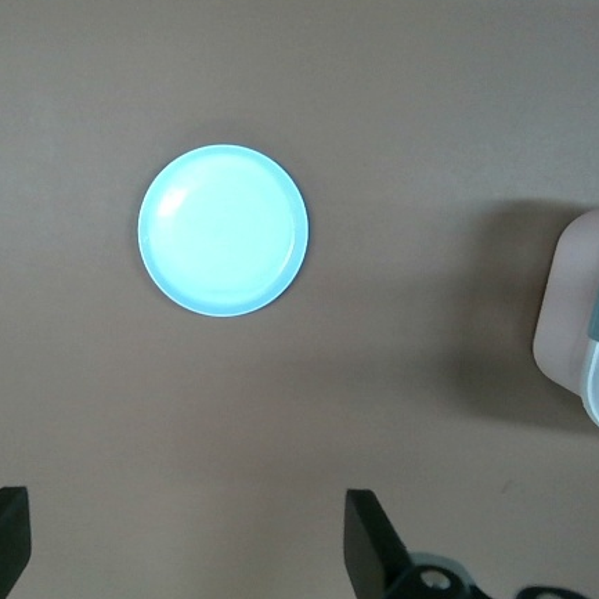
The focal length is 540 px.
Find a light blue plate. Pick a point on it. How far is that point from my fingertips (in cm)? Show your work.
Where the fingertips would meet: at (186, 519), depth ≈ 16.4 cm
Light blue plate: at (223, 220), depth ≈ 59.3 cm
Forward = object depth − fingertip depth = 59.3 − 16.4 = 42.9 cm
Right of the fingertips ≈ 1.4 cm
Down from the fingertips ≈ -16.9 cm
Straight-line distance = √(forward² + right² + down²) = √(42.9² + 1.4² + (-16.9)²) = 46.1 cm
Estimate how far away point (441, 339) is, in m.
0.616
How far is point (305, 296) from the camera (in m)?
0.612
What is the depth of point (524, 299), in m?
0.606
